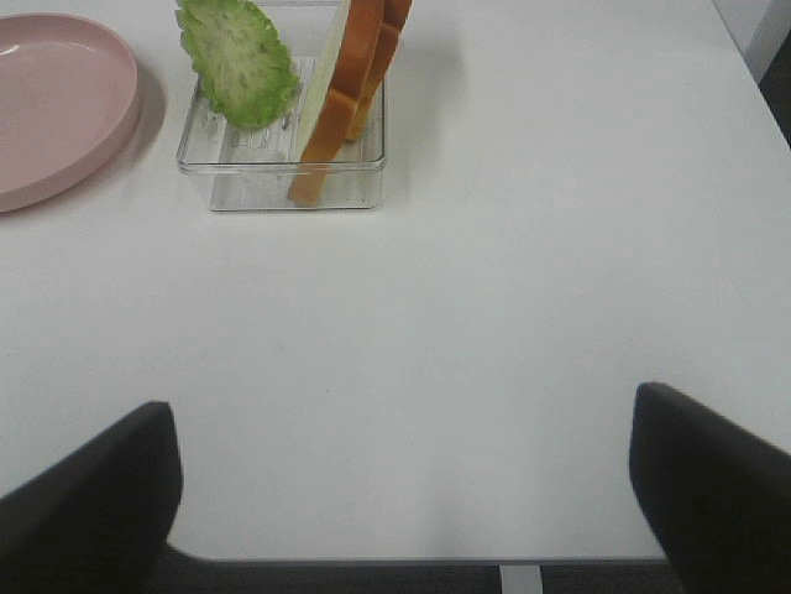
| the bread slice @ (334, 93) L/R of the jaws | Left |
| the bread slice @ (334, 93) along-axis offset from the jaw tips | 10 inches |
